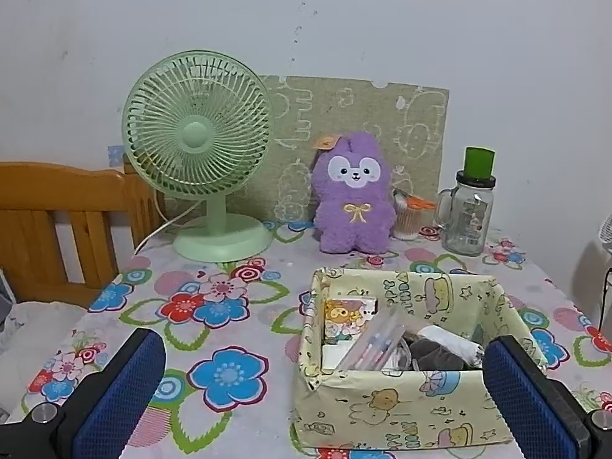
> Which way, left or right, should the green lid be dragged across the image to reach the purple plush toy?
left
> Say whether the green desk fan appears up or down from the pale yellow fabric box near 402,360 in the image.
up
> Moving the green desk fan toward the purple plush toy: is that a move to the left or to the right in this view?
right
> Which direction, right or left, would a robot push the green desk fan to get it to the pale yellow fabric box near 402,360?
right
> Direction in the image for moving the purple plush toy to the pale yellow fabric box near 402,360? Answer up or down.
down
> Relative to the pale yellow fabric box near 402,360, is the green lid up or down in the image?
up
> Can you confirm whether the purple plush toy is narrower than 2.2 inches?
no
